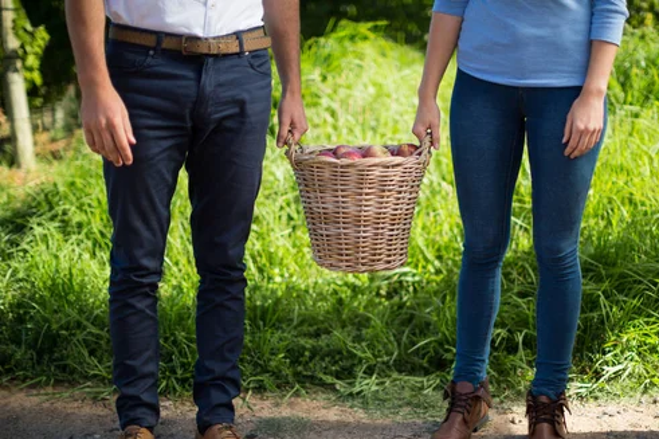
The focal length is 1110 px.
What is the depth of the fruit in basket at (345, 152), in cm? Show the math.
Edge pixels: (332, 151), (361, 152)
Physical size ≈ 8.7 cm
Size in pixels = √((361 − 332)² + (152 − 151)²) = 29 px
Depth = focal length × physical size / size in pixels = 1110 × 8.7 / 29 = 333.0 cm
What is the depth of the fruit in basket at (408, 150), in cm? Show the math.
Edge pixels: (396, 150), (417, 149)
Physical size ≈ 6.7 cm
Size in pixels = √((417 − 396)² + (150 − 149)²) = 21 px
Depth = focal length × physical size / size in pixels = 1110 × 6.7 / 21 = 354.1 cm
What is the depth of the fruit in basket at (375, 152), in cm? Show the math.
Edge pixels: (363, 153), (391, 153)
Physical size ≈ 8.4 cm
Size in pixels = 391 − 363 = 28 px
Depth = focal length × physical size / size in pixels = 1110 × 8.4 / 28 = 333.0 cm
